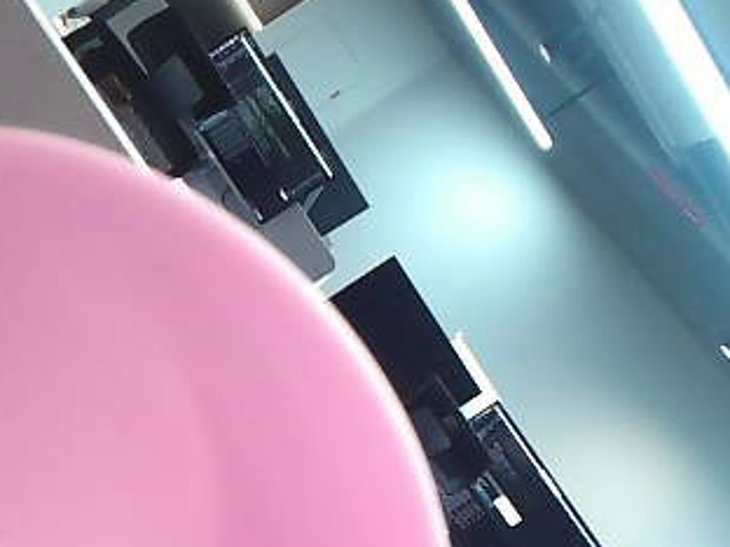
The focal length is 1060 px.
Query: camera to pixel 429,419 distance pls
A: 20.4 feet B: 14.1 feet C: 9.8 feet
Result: C
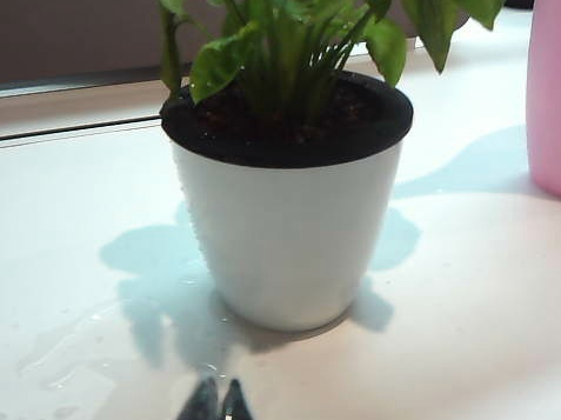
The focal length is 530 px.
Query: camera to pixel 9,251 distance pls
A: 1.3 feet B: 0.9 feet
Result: A
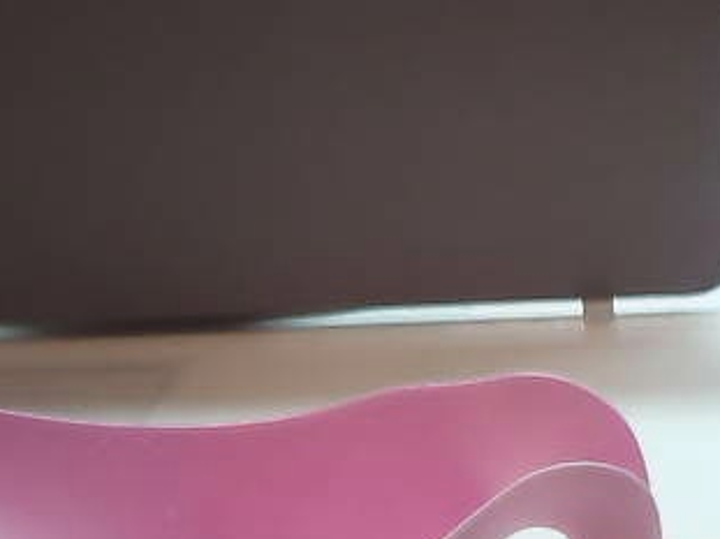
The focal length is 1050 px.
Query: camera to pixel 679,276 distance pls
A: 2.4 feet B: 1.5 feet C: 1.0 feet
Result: A
